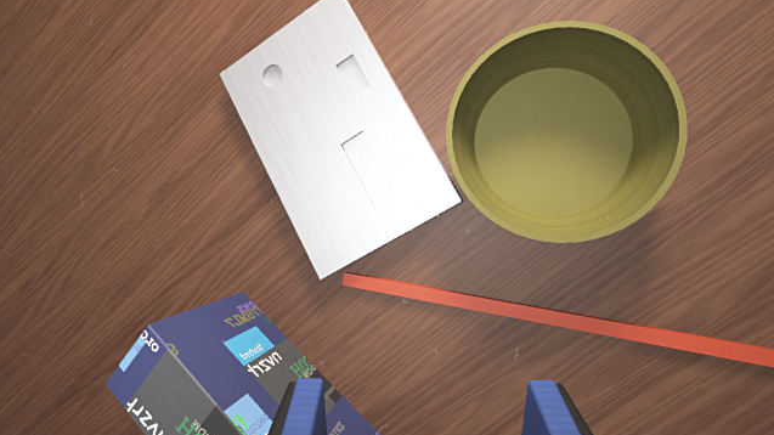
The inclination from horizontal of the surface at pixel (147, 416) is 0 deg.
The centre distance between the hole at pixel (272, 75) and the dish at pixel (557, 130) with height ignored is 184 millimeters.
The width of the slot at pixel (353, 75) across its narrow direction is 14 millimeters.
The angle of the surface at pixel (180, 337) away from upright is 0 deg.
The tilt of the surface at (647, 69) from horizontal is 79 deg.
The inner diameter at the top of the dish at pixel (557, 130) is 105 millimeters.
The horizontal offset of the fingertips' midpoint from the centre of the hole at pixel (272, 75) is 196 millimeters.
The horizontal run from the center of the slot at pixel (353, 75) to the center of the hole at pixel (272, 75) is 59 millimeters.
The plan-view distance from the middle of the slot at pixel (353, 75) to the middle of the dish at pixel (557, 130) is 127 millimeters.
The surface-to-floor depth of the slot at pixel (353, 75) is 3 millimeters.
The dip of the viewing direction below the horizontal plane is 75 deg.
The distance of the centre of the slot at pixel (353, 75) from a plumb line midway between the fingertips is 161 millimeters.
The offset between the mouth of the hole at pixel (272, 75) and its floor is 4 millimeters.
